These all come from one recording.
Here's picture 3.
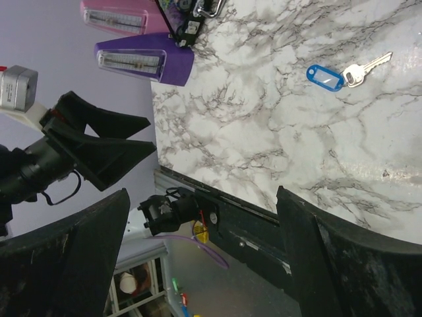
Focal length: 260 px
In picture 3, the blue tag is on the right.
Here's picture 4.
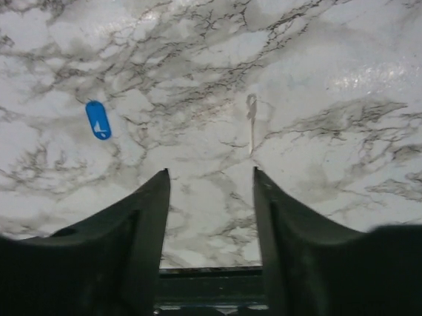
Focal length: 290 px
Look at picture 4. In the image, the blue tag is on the left.
